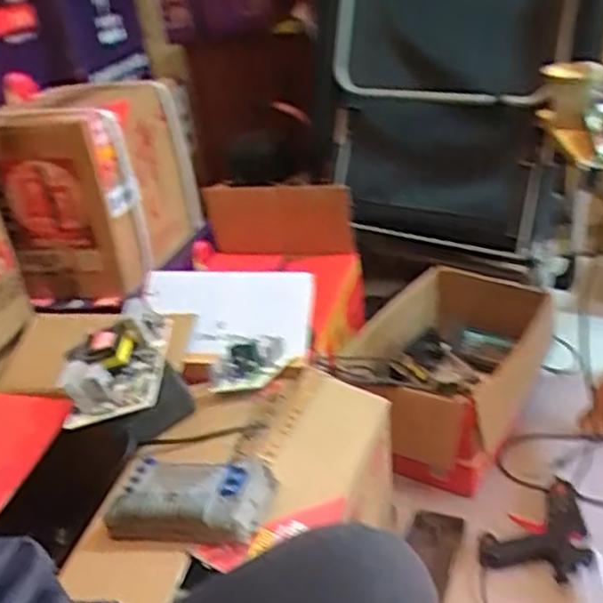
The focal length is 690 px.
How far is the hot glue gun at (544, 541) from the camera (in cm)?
104.6
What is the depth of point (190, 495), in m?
0.688
